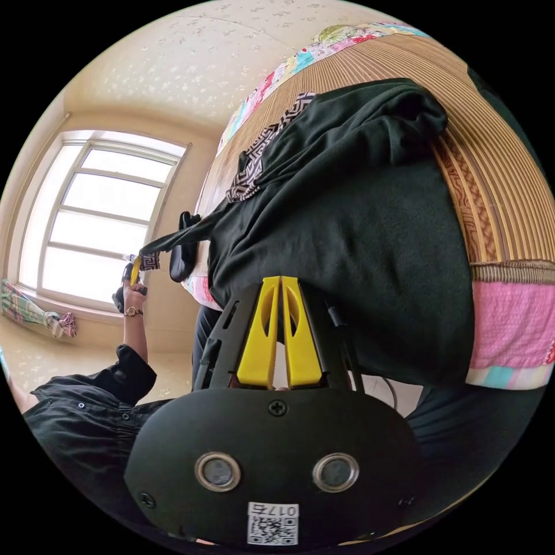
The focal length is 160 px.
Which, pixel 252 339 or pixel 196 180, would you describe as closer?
pixel 252 339

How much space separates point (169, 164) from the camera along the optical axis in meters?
1.511

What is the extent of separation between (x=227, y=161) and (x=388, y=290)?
1.021 m

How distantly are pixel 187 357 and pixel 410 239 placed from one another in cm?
225.0

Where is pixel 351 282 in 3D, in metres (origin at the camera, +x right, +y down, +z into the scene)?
(0.073, -0.001, 0.153)

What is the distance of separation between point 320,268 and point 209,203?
91.7 cm

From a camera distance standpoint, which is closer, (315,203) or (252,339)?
(252,339)

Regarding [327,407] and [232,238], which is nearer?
[327,407]

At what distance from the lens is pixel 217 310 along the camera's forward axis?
0.594 m

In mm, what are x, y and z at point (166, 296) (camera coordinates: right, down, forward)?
(-1258, 137, 1585)

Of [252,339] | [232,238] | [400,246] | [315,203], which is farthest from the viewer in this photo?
[232,238]

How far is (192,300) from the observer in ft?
5.774

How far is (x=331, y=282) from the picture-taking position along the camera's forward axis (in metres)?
0.170

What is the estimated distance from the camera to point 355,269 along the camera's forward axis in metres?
0.150

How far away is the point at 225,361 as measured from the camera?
0.212 feet

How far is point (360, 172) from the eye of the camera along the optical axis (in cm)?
14.7

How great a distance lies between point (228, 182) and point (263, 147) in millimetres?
322

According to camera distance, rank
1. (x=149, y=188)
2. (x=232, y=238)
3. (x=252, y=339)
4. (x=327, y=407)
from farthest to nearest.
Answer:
(x=149, y=188) > (x=232, y=238) > (x=252, y=339) > (x=327, y=407)

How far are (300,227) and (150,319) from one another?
6.639 feet

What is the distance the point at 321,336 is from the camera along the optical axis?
7.6 centimetres

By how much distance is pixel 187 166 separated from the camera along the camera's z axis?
149.2 centimetres

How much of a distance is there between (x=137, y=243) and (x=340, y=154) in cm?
220.1

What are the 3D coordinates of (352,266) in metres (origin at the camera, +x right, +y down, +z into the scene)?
(0.075, -0.017, 0.153)
